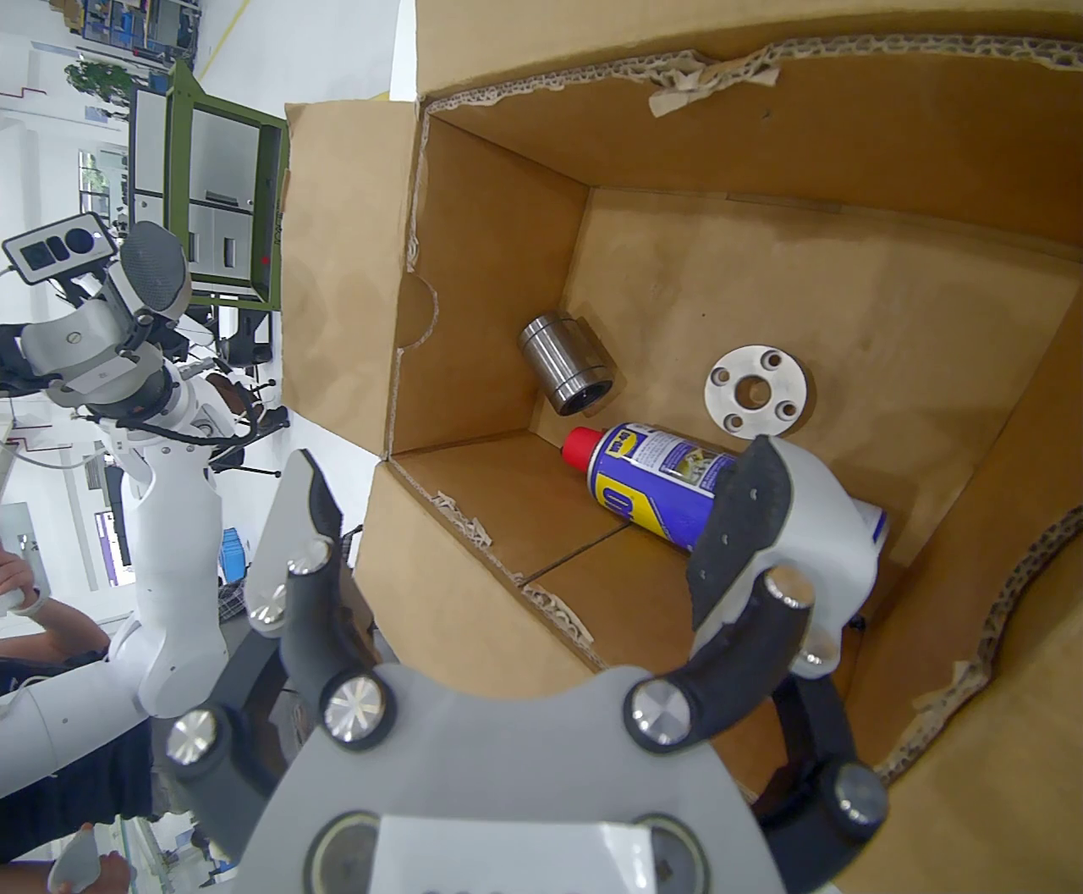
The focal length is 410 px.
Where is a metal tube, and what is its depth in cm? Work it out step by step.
Location: (566, 364)
Edges: (534, 319), (591, 404)
Apparent size = √((591 − 534)² + (404 − 319)²) = 102 px
Actual size ≈ 8.3 cm
Distance = focal length × actual size ÷ apparent size = 410 × 8.3 ÷ 102 = 33.4 cm
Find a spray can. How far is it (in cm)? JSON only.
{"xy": [651, 484], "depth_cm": 24.9}
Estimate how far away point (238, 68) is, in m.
3.028
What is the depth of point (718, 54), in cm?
11.3
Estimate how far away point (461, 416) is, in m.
0.352
